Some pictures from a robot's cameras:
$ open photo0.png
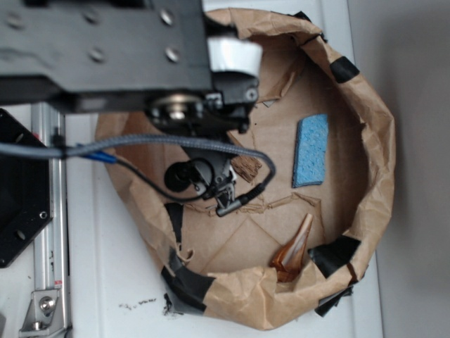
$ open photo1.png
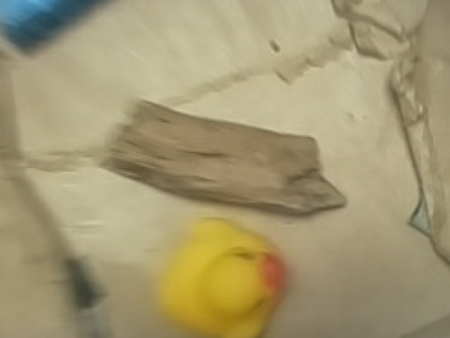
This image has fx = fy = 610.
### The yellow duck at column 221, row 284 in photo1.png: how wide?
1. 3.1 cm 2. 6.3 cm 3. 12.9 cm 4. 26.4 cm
1. 3.1 cm

